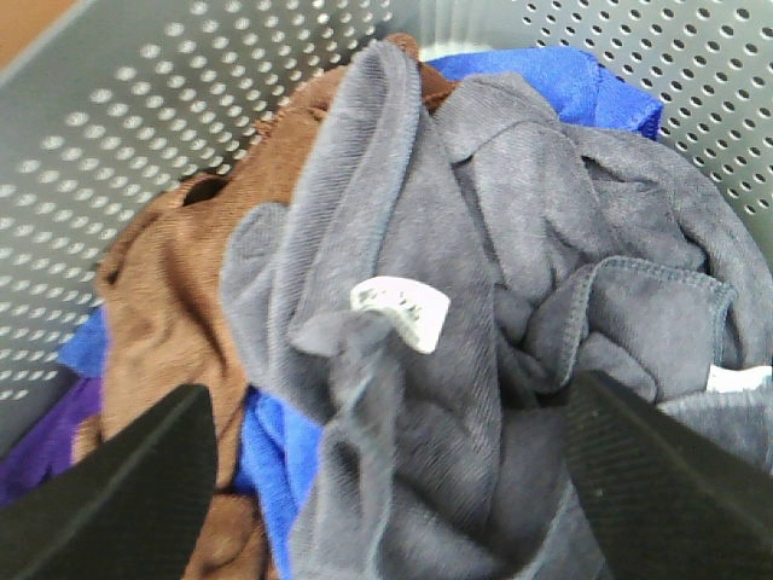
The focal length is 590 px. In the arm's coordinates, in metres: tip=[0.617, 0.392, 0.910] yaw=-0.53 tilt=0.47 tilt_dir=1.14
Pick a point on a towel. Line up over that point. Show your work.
Towel: at (507, 291)
Spot straight below the gripper: (386, 405)
Error right in the picture ≈ 0.048 m
Error up in the picture ≈ 0.034 m
Picture right, in the arm's axes = (cos(yaw), sin(yaw)) = (cos(-0.53), sin(-0.53)) = (0.863, -0.506)
Picture up, in the arm's axes = (-sin(yaw), cos(yaw)) = (0.506, 0.863)
Move = error right * picture right + error up * picture up = 0.048 * (0.863, -0.506) + 0.034 * (0.506, 0.863) = (0.059, 0.005) m
New position = tip + move = (0.617, 0.392) + (0.059, 0.005) = (0.676, 0.397) m
Distance to move = sqrt(0.059^2 + 0.005^2) = 0.059 m
Lined up before moving (within 0.02 m)? 0.059 >= 0.02, so no
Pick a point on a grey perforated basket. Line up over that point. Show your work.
Grey perforated basket: at (134, 109)
Spot straight below the gripper: (386, 405)
Error right in the picture ≈ -0.088 m
Error up in the picture ≈ 0.091 m
Picture right, in the arm's axes = (cos(yaw), sin(yaw)) = (cos(-0.53), sin(-0.53)) = (0.863, -0.506)
Picture up, in the arm's axes = (-sin(yaw), cos(yaw)) = (0.506, 0.863)
Move = error right * picture right + error up * picture up = -0.088 * (0.863, -0.506) + 0.091 * (0.506, 0.863) = (-0.030, 0.123) m
New position = tip + move = (0.617, 0.392) + (-0.030, 0.123) = (0.587, 0.515) m
Distance to move = sqrt((-0.030)^2 + 0.123^2) = 0.127 m
Lined up before moving (within 0.02 m)? 0.127 >= 0.02, so no
